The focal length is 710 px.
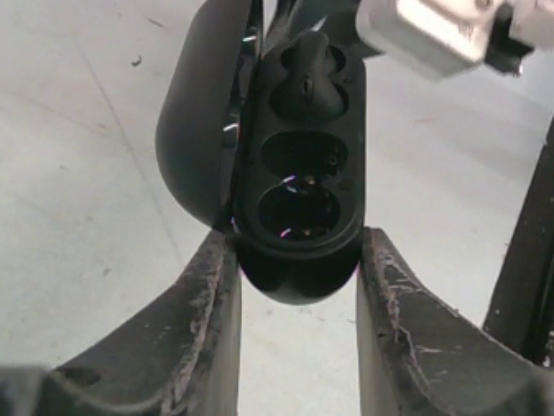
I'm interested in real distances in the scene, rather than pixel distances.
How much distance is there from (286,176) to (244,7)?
3.5 centimetres

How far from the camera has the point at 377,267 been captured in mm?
118

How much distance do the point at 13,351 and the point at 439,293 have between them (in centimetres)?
20.4

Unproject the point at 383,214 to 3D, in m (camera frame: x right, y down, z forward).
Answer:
(0.061, 0.003, 0.397)

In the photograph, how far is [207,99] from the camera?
0.123 m

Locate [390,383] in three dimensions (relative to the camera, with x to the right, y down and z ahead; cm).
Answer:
(1.3, 2.0, 8.1)

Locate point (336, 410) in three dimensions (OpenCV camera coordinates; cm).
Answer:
(2.6, 8.6, 30.9)

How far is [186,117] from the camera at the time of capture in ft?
0.397

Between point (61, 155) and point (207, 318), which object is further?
point (61, 155)

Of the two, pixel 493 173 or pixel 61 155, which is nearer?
pixel 61 155

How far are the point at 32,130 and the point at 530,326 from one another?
0.937ft

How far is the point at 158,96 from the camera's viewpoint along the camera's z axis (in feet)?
1.394

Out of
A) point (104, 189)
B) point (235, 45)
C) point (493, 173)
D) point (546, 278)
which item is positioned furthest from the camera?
point (493, 173)

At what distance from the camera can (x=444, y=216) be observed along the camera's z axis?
40.7 cm

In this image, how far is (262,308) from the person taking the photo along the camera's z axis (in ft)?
1.105

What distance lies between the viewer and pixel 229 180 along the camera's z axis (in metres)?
0.124

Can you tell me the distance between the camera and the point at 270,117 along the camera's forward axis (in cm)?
14.0

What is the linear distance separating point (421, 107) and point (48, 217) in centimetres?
25.5

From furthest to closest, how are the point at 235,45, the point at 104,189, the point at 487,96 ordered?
the point at 487,96 > the point at 104,189 > the point at 235,45

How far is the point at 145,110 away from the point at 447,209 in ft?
0.610

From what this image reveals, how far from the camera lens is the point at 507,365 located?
0.259 ft

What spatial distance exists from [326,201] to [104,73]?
0.328m

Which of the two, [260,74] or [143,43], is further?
[143,43]
